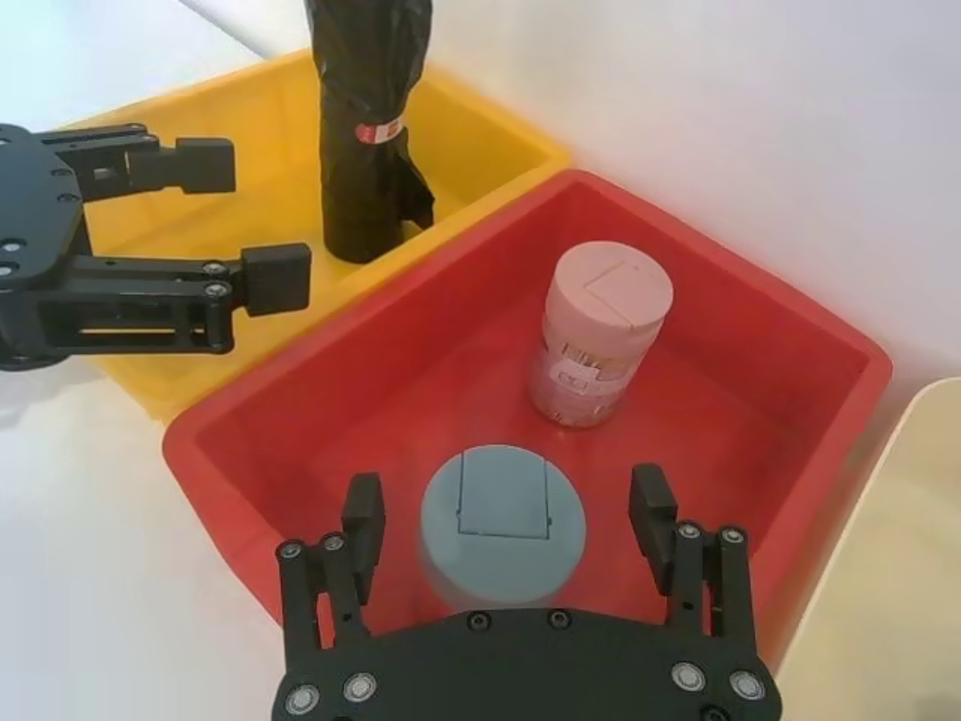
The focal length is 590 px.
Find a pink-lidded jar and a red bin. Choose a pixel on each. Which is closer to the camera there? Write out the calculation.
Pink-lidded jar: at (599, 335), depth: about 23.4 cm
Red bin: at (721, 287), depth: about 28.5 cm
Comparison: 23.4 < 28.5
Closer: pink-lidded jar
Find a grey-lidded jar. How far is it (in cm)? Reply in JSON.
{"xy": [496, 518], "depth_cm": 17.2}
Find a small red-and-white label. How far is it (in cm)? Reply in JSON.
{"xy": [371, 131], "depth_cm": 27.3}
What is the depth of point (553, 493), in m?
0.179
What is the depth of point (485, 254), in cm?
27.7
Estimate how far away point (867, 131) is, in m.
0.236
